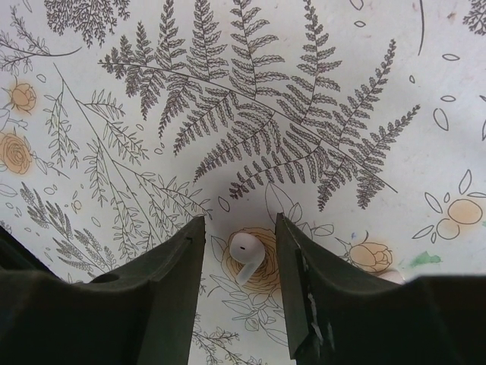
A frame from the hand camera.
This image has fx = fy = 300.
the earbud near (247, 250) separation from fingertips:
0.013 meters.
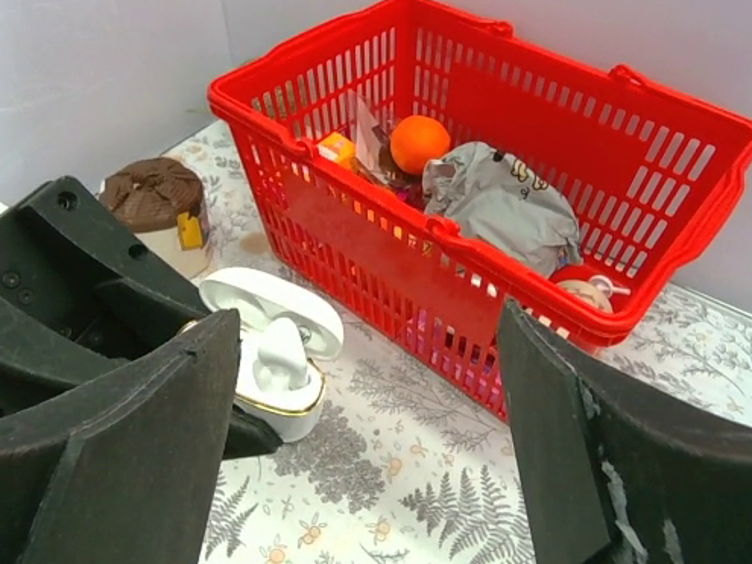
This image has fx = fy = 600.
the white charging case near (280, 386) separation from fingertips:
0.057 meters.
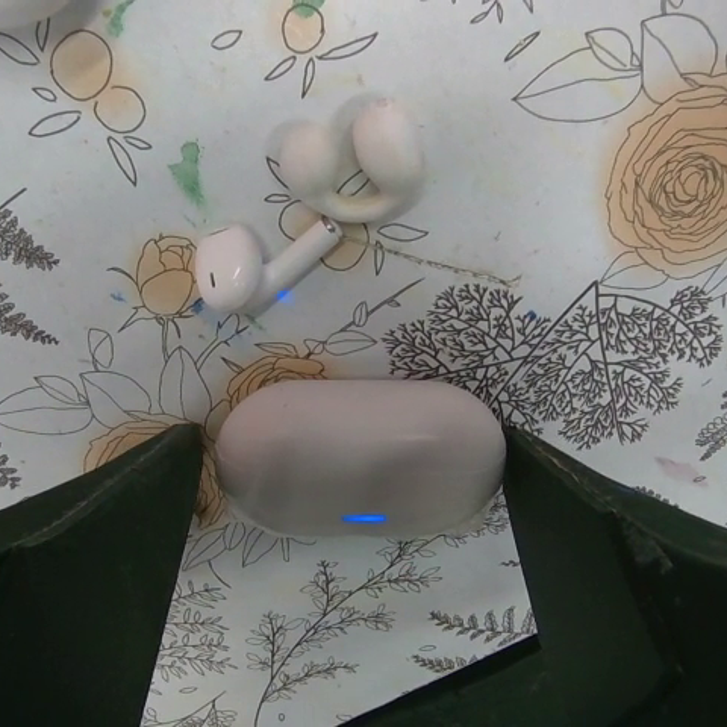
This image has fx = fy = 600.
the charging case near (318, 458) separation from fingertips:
0.022 meters.
